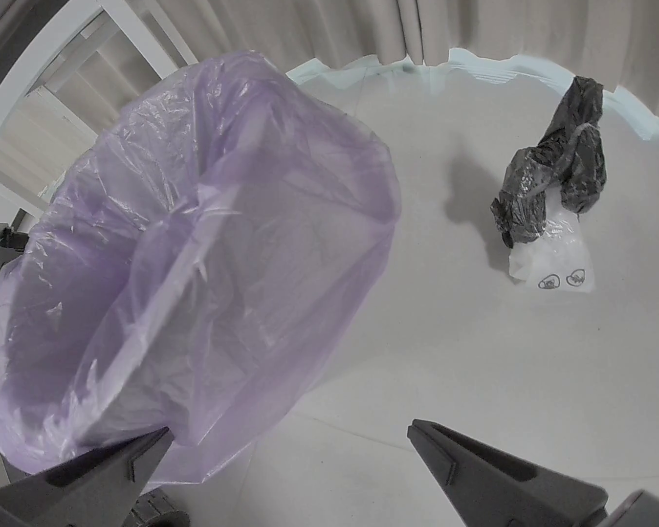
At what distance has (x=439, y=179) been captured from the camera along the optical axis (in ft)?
1.137

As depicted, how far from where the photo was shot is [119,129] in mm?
136

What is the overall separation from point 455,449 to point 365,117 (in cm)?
50.9

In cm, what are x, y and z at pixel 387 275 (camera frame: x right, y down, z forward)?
(7.0, 1.4, 30.3)

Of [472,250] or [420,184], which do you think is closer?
[472,250]

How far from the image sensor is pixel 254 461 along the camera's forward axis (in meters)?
0.222

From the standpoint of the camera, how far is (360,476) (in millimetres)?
198

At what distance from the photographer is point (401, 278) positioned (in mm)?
294

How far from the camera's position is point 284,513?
18.7 centimetres

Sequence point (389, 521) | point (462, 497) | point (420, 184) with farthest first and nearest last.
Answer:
point (420, 184)
point (389, 521)
point (462, 497)

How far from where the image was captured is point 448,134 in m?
0.386

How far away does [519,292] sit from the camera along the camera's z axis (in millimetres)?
251

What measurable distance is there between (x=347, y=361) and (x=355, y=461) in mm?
105

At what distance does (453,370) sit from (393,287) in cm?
11.2

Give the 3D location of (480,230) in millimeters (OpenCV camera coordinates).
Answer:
(186, -43, 297)

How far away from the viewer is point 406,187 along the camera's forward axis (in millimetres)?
354

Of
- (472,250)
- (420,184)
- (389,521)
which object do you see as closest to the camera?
(389,521)

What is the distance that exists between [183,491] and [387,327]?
34.1cm

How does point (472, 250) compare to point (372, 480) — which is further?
point (472, 250)

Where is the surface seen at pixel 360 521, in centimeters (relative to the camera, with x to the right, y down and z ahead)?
(4.2, 24.8, 17.3)

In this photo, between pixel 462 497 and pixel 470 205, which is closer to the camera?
pixel 462 497

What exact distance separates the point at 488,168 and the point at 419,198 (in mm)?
121

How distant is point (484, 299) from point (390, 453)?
0.188 m
